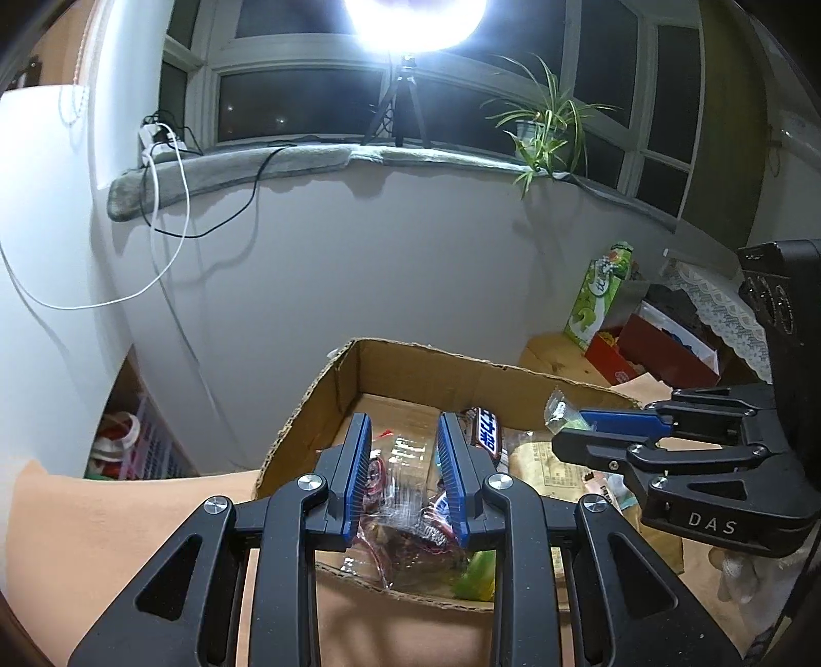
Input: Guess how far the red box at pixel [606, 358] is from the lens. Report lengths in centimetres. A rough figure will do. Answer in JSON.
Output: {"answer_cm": 71}
